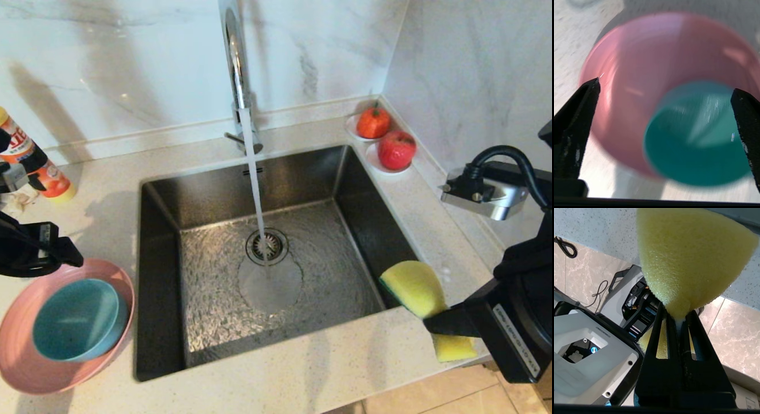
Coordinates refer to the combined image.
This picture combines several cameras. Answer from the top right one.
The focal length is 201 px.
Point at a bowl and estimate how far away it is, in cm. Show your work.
Position in the image: (695, 138)
Edges: (681, 85), (702, 186)
Apparent span = √((702 - 681)² + (186 - 85)²) = 103 px
Actual span ≈ 10.6 cm
Distance from the camera = focal length · actual span / apparent span = 201 · 10.6 / 103 = 20.7 cm
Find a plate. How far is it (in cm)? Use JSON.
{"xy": [634, 77], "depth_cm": 21.4}
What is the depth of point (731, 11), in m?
0.178
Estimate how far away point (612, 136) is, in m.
0.243
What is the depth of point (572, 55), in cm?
22.0
